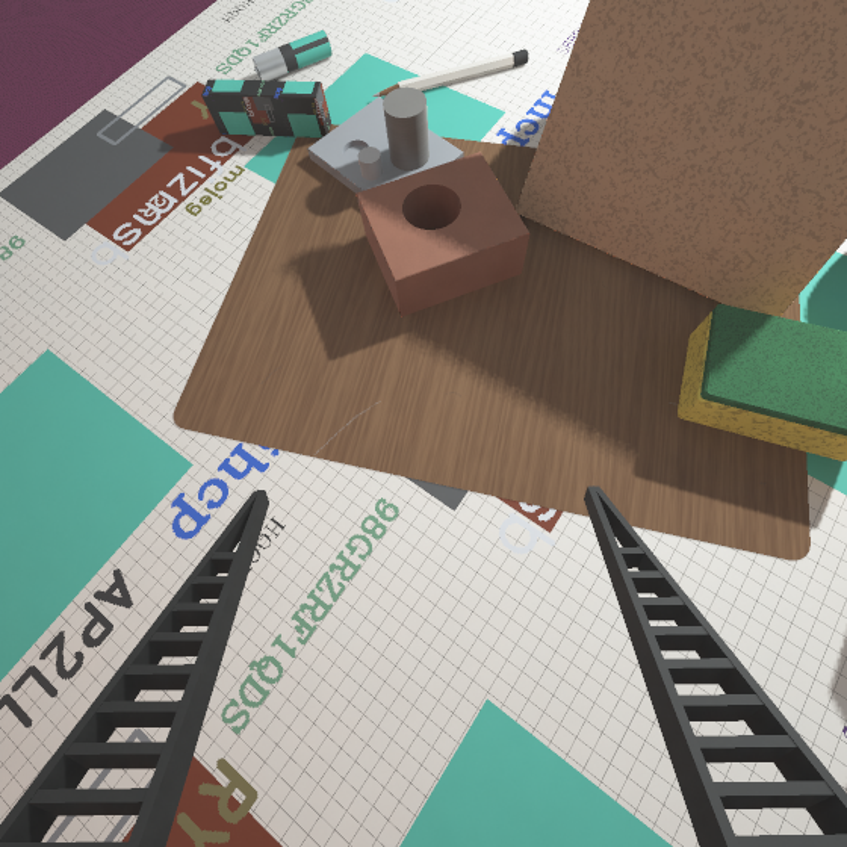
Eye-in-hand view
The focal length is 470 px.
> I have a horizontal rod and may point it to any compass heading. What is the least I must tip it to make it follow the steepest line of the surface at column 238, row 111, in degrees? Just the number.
90
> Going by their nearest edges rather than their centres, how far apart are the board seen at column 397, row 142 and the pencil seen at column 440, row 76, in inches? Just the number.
0.3
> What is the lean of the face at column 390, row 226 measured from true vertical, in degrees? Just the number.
90
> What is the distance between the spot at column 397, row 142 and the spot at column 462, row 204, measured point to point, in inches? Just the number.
3.1
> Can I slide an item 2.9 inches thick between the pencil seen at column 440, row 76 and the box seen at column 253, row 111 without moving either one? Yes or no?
No.
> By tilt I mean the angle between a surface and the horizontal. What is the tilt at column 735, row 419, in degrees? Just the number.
89
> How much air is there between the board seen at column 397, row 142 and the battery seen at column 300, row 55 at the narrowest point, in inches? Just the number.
3.0
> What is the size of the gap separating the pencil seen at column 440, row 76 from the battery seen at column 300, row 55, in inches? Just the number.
2.6
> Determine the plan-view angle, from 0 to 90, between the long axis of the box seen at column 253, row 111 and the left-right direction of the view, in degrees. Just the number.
7
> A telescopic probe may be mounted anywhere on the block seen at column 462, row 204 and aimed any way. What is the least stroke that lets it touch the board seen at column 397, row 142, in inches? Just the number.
0.2
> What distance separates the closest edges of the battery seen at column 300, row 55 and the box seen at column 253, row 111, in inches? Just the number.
1.6
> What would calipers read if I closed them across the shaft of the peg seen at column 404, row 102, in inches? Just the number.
1.1
